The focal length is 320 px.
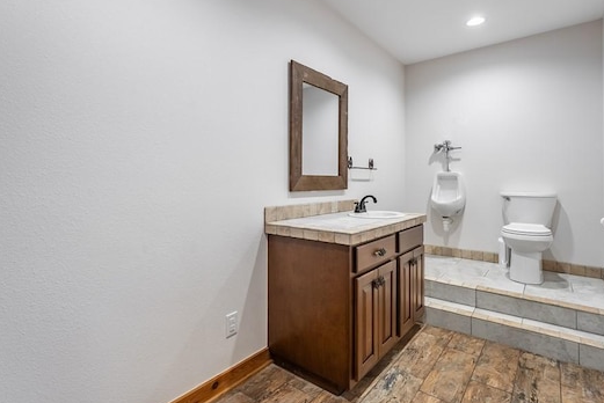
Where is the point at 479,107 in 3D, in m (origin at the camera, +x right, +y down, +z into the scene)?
(1.81, -0.98, 3.33)

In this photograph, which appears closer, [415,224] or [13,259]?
[13,259]

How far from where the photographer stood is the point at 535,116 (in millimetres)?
3084

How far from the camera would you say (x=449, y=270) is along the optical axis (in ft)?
9.90

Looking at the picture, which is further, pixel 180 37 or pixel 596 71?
pixel 596 71

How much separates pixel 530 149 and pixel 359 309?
2.59 m

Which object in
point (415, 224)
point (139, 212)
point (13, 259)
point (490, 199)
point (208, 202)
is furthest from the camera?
point (490, 199)

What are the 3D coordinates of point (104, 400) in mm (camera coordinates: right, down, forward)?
(-762, 761, 1232)

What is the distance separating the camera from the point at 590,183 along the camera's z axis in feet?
9.55

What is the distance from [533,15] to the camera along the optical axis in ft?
8.65

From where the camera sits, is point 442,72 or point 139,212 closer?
point 139,212

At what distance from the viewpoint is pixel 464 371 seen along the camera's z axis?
1.92m

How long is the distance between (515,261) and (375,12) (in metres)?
2.32

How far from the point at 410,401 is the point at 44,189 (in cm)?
184

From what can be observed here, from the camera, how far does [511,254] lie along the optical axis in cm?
278

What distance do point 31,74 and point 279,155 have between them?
4.13ft

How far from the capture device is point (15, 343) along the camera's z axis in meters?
1.00

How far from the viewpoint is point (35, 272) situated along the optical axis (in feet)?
3.38

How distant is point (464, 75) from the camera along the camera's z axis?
11.1 feet

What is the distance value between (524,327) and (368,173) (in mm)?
1579

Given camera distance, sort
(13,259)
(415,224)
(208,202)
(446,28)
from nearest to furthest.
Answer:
(13,259)
(208,202)
(415,224)
(446,28)

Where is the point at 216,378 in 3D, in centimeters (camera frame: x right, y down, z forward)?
(-44, 89, 164)

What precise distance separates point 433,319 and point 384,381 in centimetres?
89
